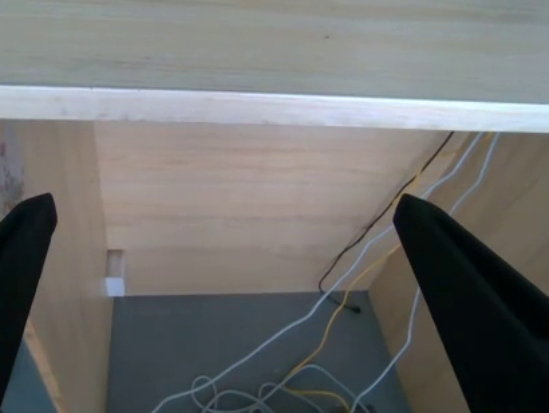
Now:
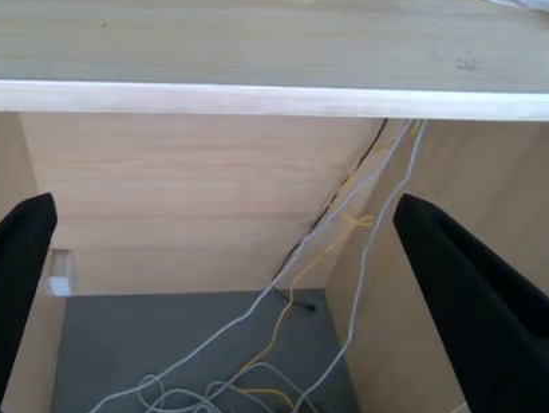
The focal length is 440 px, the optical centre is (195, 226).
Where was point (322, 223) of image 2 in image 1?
[379, 226]
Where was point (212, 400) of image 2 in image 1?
[265, 401]
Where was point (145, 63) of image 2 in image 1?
[412, 80]
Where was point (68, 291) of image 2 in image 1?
[123, 291]
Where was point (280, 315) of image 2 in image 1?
[331, 317]
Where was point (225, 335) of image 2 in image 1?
[274, 337]
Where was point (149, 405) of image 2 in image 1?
[203, 406]
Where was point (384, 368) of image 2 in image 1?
[442, 371]
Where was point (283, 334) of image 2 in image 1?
[331, 336]
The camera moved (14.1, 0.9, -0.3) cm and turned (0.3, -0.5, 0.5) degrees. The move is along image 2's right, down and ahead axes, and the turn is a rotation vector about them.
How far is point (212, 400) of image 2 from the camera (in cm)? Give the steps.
Match in image 1: (265, 401)
Lens distortion: small
Without the rotation = (265, 401) rotated by (-0.3, 0.5, -0.5) degrees = (271, 403)
Parallax in x = 271 - 212 = 59 px
Pixels from centre = 271 - 195 = 76 px
Depth = (focal length * move right - pixels from centre * move ahead) / parallax = (440 * 14.1 - 76 * (-0.3)) / 59 = (6204 - (-22.8)) / 59 = 6226.8 / 59 = 105.5 cm
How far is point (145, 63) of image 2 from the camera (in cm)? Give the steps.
Match in image 1: (412, 80)
Lens distortion: small
Without the rotation = (412, 80) rotated by (-0.3, 0.5, -0.5) degrees = (415, 80)
Parallax in x = 415 - 145 = 270 px
Pixels from centre = 415 - 195 = 220 px
Depth = (focal length * move right - pixels from centre * move ahead) / parallax = (440 * 14.1 - 220 * (-0.3)) / 270 = (6204 - (-66)) / 270 = 6270 / 270 = 23.2 cm
